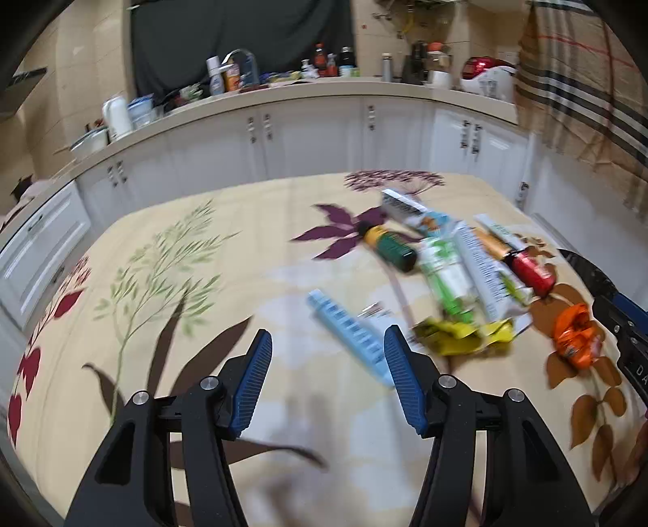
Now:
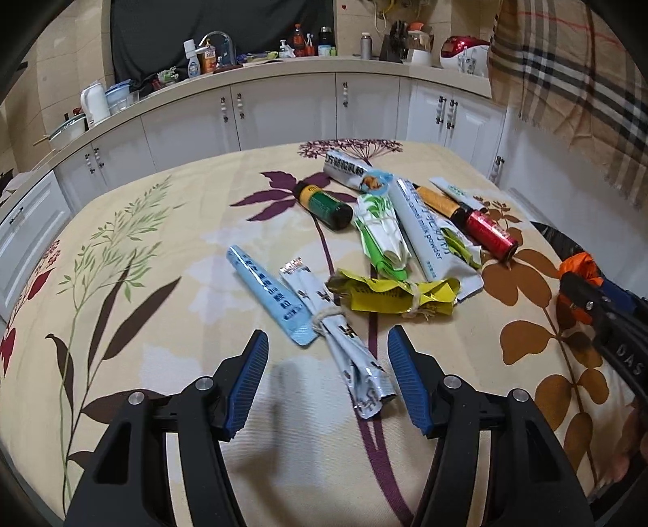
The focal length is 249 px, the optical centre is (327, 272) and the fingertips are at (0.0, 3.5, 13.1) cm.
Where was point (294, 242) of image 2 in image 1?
[367, 284]
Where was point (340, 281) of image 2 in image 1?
[424, 327]
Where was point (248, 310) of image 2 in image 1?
[333, 354]
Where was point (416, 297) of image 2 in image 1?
[483, 338]
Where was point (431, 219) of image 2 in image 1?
[491, 264]
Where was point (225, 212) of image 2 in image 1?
[287, 247]
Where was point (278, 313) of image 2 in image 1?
[367, 358]
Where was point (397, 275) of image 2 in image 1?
[464, 317]
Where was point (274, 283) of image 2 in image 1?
[362, 328]
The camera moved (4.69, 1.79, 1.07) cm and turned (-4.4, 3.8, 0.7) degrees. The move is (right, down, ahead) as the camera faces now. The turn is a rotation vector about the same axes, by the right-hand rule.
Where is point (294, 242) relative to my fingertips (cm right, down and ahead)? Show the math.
Match in image 1: (367, 284)
Lens distortion: small
Corrected for the turn = (367, 284) rotated by (4.4, -3.8, -0.7) degrees = (350, 264)
Parallax in x = 350 − 294 = 56 px
Pixels from centre = 350 − 327 = 23 px
Depth = (focal length × move right − pixels from centre × move ahead) / parallax = (249 × 4.69 − 23 × 1.07) / 56 = (1167.81 − 24.61) / 56 = 1143.2 / 56 = 20.4 cm
Right of the camera = (x − centre x) × depth / focal length = (294 − 327) × 20.4 / 249 = -2.7 cm
Down from the camera = (y − centre y) × depth / focal length = (242 − 272) × 20.4 / 249 = -2.5 cm
Offset = (right, down, depth) − fingertips = (-2.7, -2.5, 20.4) − (0.0, 3.5, 13.1) = (-2.7, -6.0, 7.3) cm
Would the fingertips close on that exact spot? no
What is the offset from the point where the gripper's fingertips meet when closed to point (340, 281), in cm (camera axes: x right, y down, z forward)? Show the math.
Match in image 1: (424, 327)
Lens distortion: too large to triangulate
Depth ≈ 13.9 cm
Right of the camera = (x − centre x) × depth / focal length = (340 − 327) × 13.9 / 249 = 0.7 cm
Down from the camera = (y − centre y) × depth / focal length = (281 − 272) × 13.9 / 249 = 0.5 cm
Offset = (right, down, depth) − fingertips = (0.7, 0.5, 13.9) − (0.0, 3.5, 13.1) = (0.7, -3.0, 0.8) cm
Would the fingertips close on that exact spot? no
